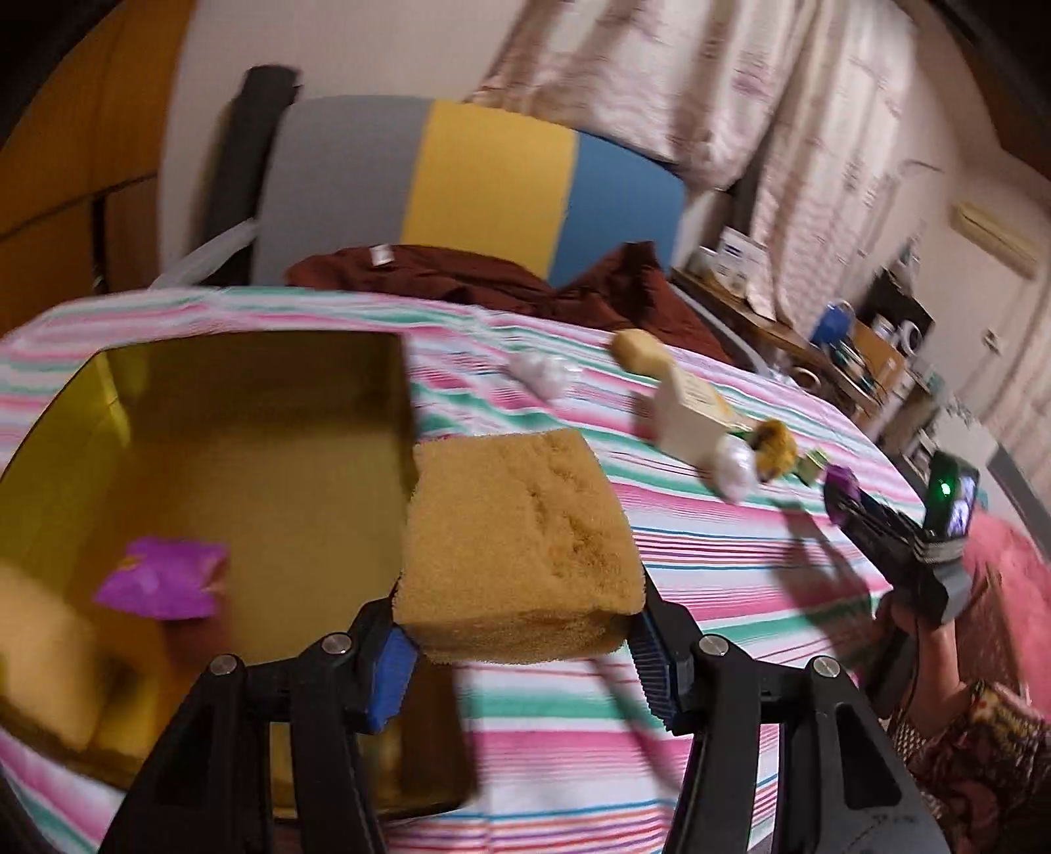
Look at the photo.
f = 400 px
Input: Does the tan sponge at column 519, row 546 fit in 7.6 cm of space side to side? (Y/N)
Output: Y.
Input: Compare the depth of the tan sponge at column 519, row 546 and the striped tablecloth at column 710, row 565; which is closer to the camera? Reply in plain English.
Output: The tan sponge, by the look of it.
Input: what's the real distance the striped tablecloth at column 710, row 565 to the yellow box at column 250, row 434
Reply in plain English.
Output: Around 32.7 cm.
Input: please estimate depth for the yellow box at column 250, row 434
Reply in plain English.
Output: Approximately 22.9 cm.
